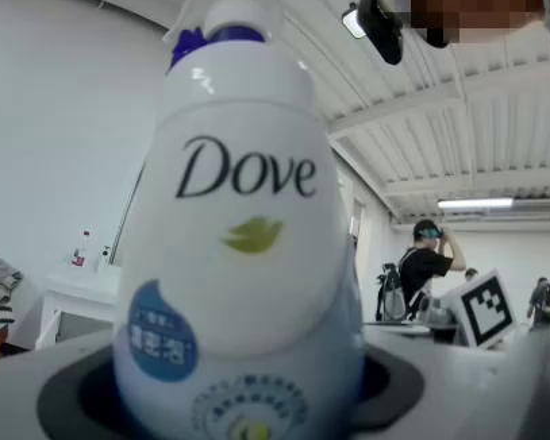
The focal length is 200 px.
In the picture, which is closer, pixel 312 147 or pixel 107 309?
pixel 312 147

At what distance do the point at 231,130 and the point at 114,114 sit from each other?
5.224ft

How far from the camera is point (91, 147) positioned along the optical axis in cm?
92.7

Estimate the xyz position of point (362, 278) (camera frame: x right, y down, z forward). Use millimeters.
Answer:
(1444, 938, 3235)

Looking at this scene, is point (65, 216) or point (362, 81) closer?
point (65, 216)

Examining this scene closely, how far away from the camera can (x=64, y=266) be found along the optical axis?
0.661 metres

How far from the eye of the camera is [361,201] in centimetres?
340.7

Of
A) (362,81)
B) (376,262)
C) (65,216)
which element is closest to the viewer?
(65,216)

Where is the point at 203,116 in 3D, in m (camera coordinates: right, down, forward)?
(-0.023, -0.036, 0.063)

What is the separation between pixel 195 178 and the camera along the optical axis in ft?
0.189

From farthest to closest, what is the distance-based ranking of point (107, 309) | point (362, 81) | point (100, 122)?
point (362, 81), point (100, 122), point (107, 309)

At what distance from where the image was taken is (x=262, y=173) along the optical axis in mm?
61

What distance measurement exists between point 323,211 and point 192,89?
6.7cm

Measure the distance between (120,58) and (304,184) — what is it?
190.4cm

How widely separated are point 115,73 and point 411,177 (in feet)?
13.113

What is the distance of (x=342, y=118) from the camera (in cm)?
226.7

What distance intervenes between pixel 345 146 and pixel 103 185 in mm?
2645

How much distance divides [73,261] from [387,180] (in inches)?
161.23

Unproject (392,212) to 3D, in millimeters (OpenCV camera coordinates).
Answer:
(2389, -152, 4016)

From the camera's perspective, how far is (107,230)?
0.997 metres

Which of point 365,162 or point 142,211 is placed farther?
point 365,162

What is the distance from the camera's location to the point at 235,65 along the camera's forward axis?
6.8 centimetres

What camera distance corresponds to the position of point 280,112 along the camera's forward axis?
0.226ft
